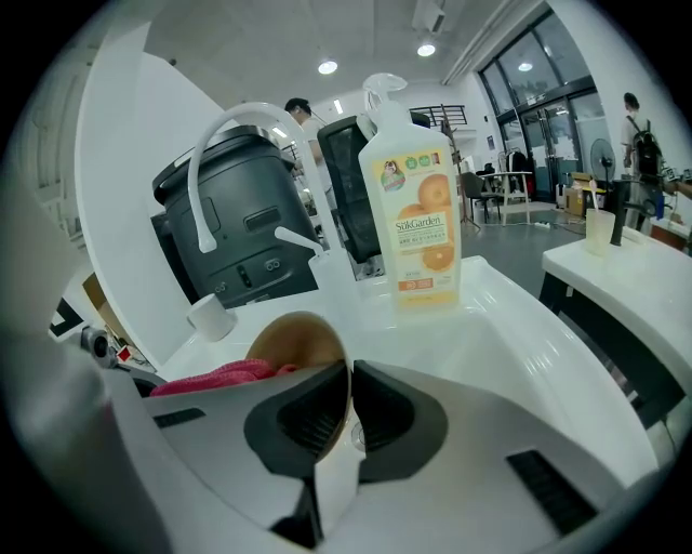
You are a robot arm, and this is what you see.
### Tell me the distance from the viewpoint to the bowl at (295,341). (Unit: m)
0.130 metres.

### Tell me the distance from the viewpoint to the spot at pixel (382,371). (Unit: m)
0.088 metres.

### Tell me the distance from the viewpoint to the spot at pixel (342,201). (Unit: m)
0.710 metres.

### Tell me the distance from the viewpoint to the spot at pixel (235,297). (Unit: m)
0.556 metres.

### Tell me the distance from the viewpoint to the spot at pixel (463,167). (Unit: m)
3.689 metres.

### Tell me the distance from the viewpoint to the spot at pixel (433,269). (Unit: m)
0.181 metres.

